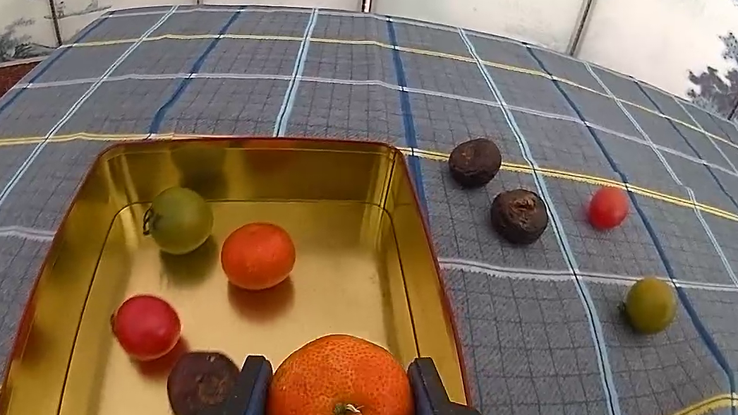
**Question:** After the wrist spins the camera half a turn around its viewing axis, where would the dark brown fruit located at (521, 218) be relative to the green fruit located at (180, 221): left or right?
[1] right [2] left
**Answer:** 2

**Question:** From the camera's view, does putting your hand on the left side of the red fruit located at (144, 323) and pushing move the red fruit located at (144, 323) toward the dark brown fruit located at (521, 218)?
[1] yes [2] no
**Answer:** 1

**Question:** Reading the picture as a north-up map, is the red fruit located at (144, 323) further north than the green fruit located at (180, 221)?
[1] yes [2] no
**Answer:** 2

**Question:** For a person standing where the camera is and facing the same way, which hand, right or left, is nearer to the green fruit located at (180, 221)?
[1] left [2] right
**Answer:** 1

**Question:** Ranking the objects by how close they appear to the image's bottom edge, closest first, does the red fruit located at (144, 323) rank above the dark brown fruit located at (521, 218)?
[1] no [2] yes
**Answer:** 2

